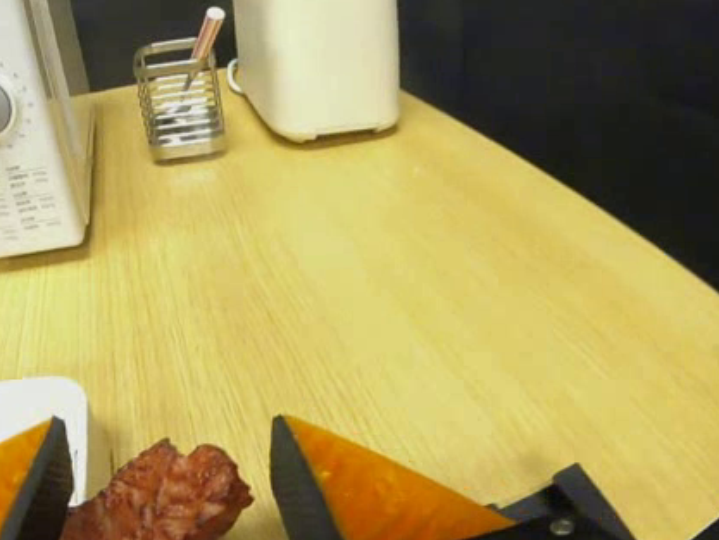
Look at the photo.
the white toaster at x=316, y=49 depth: 40.2 centimetres
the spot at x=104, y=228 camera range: 36.4 centimetres
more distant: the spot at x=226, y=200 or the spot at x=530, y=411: The spot at x=226, y=200
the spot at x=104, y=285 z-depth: 31.2 centimetres
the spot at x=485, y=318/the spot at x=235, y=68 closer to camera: The spot at x=485, y=318
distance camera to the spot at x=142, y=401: 24.2 centimetres
